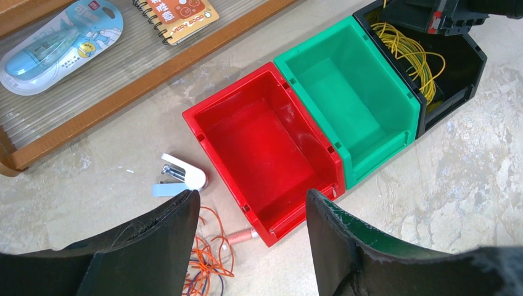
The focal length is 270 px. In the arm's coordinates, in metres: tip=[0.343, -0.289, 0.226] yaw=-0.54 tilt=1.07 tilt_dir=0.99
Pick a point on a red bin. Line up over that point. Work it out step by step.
Red bin: at (258, 149)
Spot straight below the gripper: (246, 203)
Gap right in the picture ≈ 0.018 m
Gap up in the picture ≈ 0.077 m
Picture right, in the arm's axes = (cos(yaw), sin(yaw)) = (cos(-0.54), sin(-0.54)) = (0.858, -0.514)
Picture up, in the arm's axes = (-sin(yaw), cos(yaw)) = (0.514, 0.858)
Move = gap right × picture right + gap up × picture up = 0.018 × (0.858, -0.514) + 0.077 × (0.514, 0.858) = (0.055, 0.057) m
Goal = tip + move = (0.343, -0.289) + (0.055, 0.057) = (0.398, -0.232) m
Length of the move = √(0.055² + 0.057²) = 0.079 m
Lined up before moving (within 0.02 m)? 0.079 ≥ 0.02, so no
